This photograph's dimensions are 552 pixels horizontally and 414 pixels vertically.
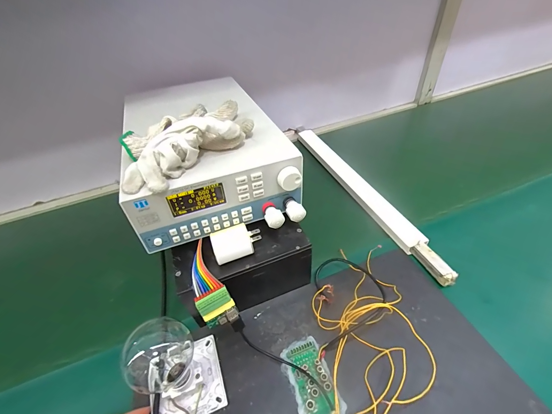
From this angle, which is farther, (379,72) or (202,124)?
(379,72)

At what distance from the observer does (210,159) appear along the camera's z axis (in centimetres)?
34.4

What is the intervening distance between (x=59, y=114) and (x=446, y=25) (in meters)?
0.958

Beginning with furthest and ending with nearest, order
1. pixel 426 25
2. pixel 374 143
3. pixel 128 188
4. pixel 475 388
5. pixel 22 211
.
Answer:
pixel 374 143 > pixel 426 25 > pixel 22 211 > pixel 475 388 > pixel 128 188

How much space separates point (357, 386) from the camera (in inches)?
12.95

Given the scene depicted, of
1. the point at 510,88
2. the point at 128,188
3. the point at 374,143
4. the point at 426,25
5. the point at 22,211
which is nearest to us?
the point at 128,188

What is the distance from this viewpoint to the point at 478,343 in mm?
353

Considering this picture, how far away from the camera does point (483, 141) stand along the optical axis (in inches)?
44.83

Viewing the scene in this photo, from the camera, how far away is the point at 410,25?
2.305 ft

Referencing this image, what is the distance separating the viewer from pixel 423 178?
3.923 feet

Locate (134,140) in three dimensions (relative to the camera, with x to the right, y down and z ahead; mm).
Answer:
(-162, -76, 310)

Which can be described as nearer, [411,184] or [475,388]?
[475,388]

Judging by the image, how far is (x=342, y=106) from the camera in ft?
2.611

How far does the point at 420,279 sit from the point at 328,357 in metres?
0.189

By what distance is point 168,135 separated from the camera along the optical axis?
0.995 ft

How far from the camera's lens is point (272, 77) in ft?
2.550

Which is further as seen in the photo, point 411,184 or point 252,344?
point 411,184

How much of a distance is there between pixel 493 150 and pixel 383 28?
0.787 meters

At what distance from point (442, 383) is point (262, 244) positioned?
0.912 ft

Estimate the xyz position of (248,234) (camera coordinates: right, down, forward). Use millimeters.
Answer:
(-35, 35, 354)

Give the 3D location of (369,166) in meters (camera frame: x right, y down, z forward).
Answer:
(0.327, -0.142, 0.948)

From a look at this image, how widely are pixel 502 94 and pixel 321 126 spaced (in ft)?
2.712

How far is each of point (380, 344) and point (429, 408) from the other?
0.262ft
